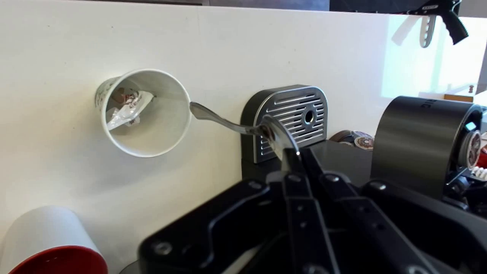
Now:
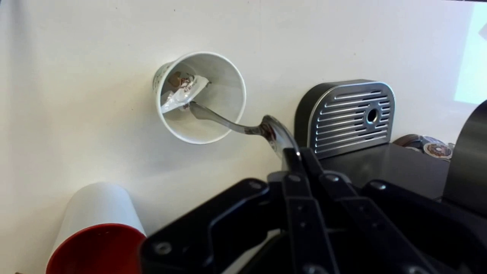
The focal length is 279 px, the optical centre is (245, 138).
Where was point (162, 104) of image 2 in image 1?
[107, 121]
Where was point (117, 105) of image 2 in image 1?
[57, 125]
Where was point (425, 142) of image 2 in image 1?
[356, 136]
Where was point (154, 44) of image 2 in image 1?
[93, 61]
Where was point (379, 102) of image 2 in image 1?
[313, 105]
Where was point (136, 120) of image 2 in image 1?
[79, 138]
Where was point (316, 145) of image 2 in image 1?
[262, 148]
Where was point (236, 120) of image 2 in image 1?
[184, 131]
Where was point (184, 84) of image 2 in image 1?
[129, 100]
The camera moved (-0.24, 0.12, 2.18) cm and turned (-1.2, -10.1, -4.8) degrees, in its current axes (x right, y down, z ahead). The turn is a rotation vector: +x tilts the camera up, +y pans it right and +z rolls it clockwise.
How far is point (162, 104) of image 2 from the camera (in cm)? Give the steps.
In image 1: (107, 121)
Lens distortion: small
Corrected for the turn = (107, 121) rotated by (1.2, 10.1, 4.8) degrees = (166, 108)
Shift in x = 166 - 162 = 4 px, too small to triangulate
Depth by eye ≈ 26.6 cm
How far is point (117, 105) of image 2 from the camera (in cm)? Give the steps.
In image 1: (57, 125)
Lens distortion: small
Corrected for the turn = (57, 125) rotated by (1.2, 10.1, 4.8) degrees = (123, 108)
Shift in x = 123 - 117 = 6 px, too small to triangulate
Depth by eye ≈ 33.7 cm
